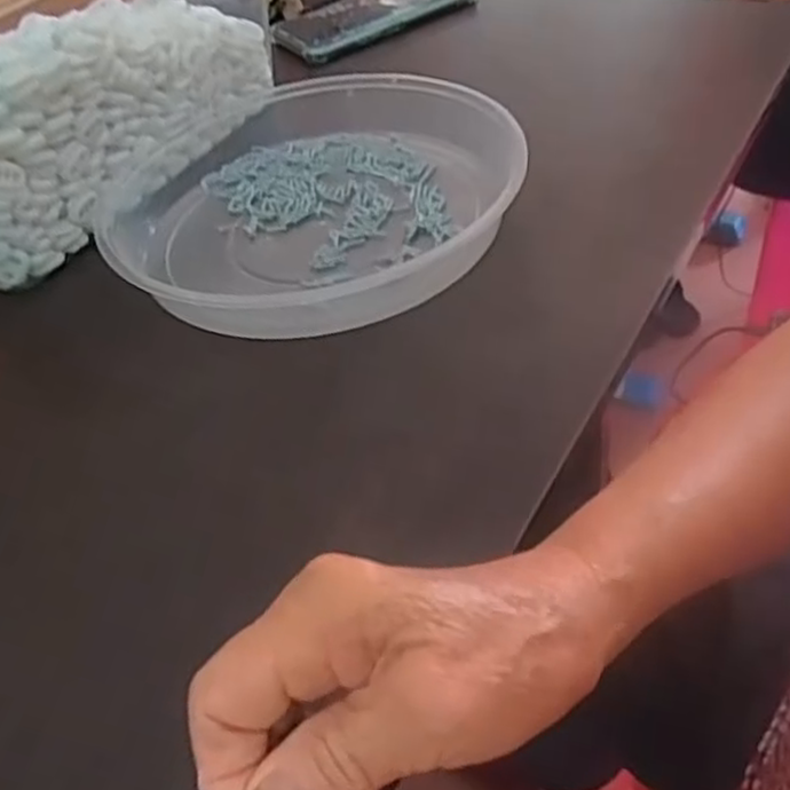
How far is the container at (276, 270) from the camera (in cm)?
47.9
